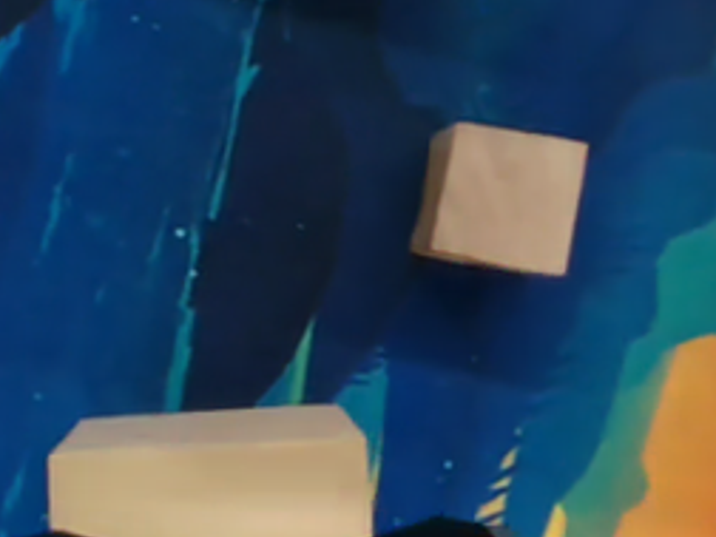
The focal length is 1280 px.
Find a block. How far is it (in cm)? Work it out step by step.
Location: (231, 490)
Endpoints: (49, 499), (370, 485)
Apparent size = √((370 − 49)² + (499 − 485)²) = 321 px
True size ≈ 6.0 cm
Distance = focal length × true size ÷ apparent size = 1280 × 6.0 ÷ 321 = 23.9 cm
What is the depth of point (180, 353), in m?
0.301
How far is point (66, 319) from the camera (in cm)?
30.1
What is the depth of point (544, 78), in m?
0.306
